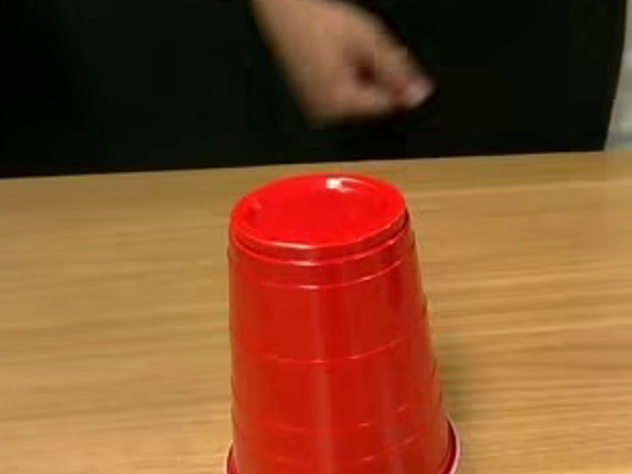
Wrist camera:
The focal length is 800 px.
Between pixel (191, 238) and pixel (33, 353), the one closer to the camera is pixel (33, 353).
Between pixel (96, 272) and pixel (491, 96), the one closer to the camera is pixel (96, 272).
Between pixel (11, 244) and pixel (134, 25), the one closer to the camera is pixel (11, 244).
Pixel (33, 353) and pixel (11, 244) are 14.0 cm apart.
